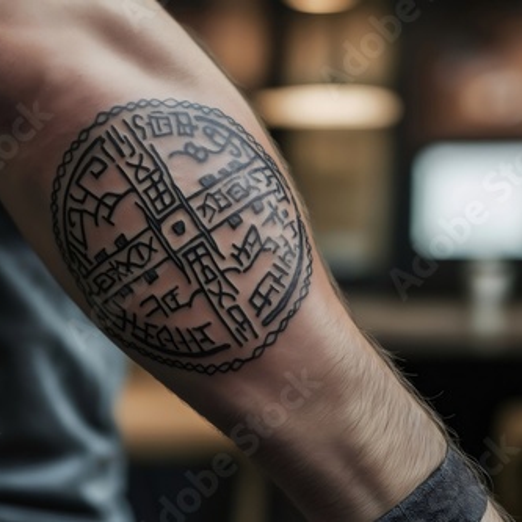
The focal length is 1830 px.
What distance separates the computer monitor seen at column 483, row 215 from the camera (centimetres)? 429 cm
